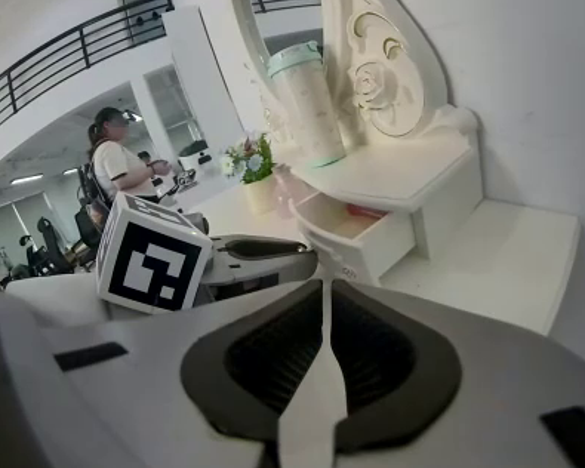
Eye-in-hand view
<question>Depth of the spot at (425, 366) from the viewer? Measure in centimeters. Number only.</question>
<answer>5.1</answer>
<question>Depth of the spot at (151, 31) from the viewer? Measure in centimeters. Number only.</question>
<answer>234.7</answer>
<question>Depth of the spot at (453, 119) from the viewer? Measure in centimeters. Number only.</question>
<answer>18.9</answer>
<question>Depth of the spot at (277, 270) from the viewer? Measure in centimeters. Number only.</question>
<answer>21.4</answer>
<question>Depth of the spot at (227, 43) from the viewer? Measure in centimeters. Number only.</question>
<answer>85.4</answer>
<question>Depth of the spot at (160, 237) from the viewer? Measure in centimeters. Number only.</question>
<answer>14.2</answer>
